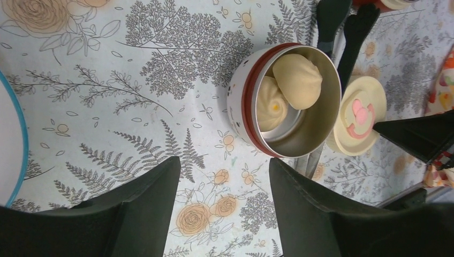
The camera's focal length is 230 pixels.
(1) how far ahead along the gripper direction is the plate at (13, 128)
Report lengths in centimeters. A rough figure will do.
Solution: 3 centimeters
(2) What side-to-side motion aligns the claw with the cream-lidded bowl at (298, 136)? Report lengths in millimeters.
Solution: Right 83 millimeters
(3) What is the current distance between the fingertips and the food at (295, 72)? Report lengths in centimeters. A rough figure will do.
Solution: 12 centimeters
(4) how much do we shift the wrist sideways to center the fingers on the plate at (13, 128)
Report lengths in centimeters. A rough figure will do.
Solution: Left 16 centimeters
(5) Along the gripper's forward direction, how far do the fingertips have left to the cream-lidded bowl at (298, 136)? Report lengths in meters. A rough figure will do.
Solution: 0.09 meters
